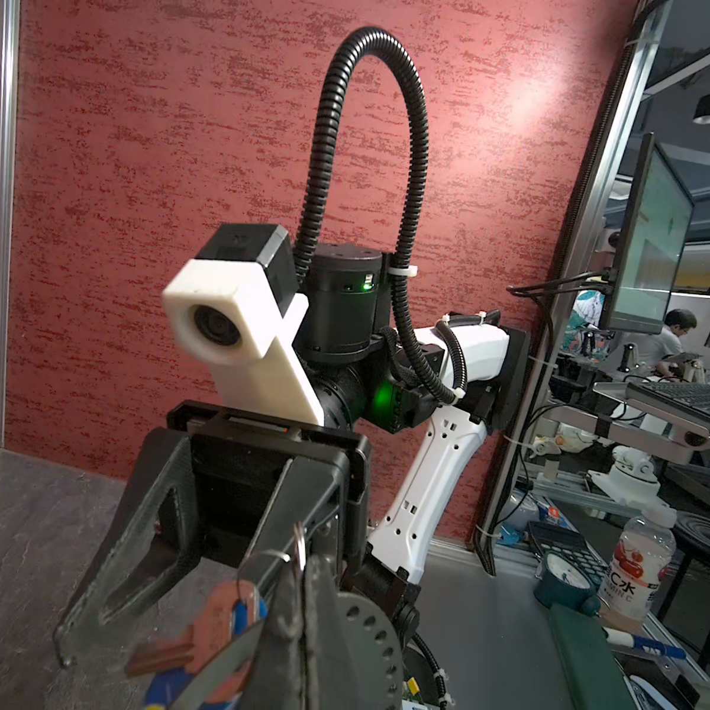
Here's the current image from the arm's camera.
Q: Suppose a robot must pull the keyboard at 684,395, not push it, so it ends up further off-centre in the image. Which side of the keyboard at 684,395 should the gripper hold, right or left?
A: Right
Q: If you cut the picture in two and binned the half with the monitor, which half, right or left, did you bin?
A: Right
Q: Reading the photo row by row from the top, which of the bottle at 645,551 or the monitor would you reach first?
A: The monitor
Q: Compared with the right side of the image, does the left side show less or more of the keyboard at 684,395?
A: Less
